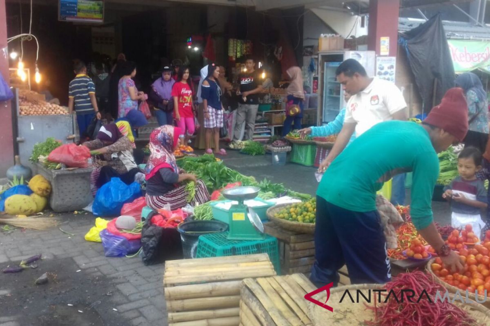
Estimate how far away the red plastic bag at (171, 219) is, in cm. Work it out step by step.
Edge pixels: (151, 217), (186, 217)
True size ≈ 39.0 cm
Size in the image = 186 - 151 = 35 px
Focal length ≈ 500 px
Depth = focal length * true size / size in the image = 500 * 39.0 / 35 = 557.1 cm
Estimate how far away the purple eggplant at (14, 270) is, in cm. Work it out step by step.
Edge pixels: (2, 270), (24, 269)
True size ≈ 22.0 cm
Size in the image = sqrt((24 - 2)^2 + (270 - 269)^2) = 22 px
Depth = focal length * true size / size in the image = 500 * 22.0 / 22 = 500.0 cm
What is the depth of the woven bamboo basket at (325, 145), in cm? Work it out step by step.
Edge pixels: (314, 141), (333, 144)
True size ≈ 37.6 cm
Size in the image = sqrt((333 - 314)^2 + (144 - 141)^2) = 19 px
Depth = focal length * true size / size in the image = 500 * 37.6 / 19 = 989.5 cm
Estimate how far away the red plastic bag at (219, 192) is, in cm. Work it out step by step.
Edge pixels: (210, 200), (240, 181)
True size ≈ 44.2 cm
Size in the image = sqrt((240 - 210)^2 + (200 - 181)^2) = 36 px
Depth = focal length * true size / size in the image = 500 * 44.2 / 36 = 613.9 cm
